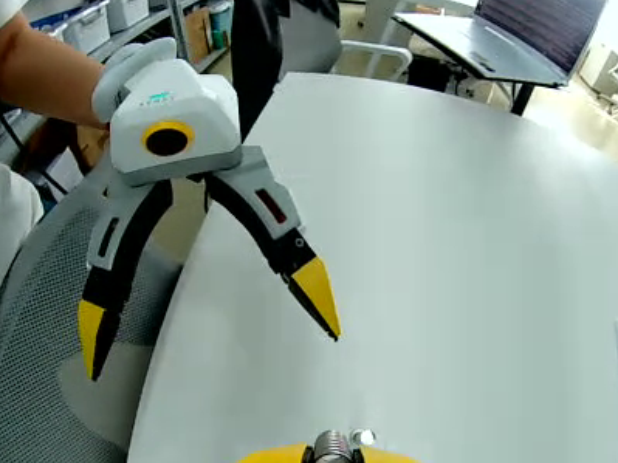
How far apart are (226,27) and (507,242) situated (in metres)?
2.35

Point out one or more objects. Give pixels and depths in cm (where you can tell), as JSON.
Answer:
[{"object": "mesh chair", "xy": [48, 408]}, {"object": "spring", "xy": [332, 460], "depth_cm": 9.0}]

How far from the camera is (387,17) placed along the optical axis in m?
1.60

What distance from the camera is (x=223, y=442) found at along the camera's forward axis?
9.42 inches

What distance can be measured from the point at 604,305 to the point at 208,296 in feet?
1.67

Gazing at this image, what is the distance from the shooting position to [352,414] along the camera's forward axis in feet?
0.83

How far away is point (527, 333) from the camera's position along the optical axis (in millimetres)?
291

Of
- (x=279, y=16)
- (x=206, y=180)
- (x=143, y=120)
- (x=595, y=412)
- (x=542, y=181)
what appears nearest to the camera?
(x=143, y=120)

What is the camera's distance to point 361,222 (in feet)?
1.25

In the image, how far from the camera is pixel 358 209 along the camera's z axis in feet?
1.28

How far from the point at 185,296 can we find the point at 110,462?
20.6cm

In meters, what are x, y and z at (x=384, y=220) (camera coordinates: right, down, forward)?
(0.089, -0.014, 0.381)

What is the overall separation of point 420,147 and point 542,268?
24.6 cm

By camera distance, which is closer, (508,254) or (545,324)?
(545,324)

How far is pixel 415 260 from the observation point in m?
0.35

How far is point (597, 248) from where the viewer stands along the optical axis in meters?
0.36

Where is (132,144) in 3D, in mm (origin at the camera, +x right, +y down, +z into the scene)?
(-91, -49, 151)
